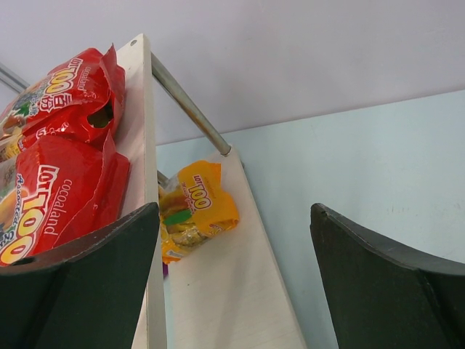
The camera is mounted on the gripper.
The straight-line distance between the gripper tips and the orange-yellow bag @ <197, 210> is 0.345 m.
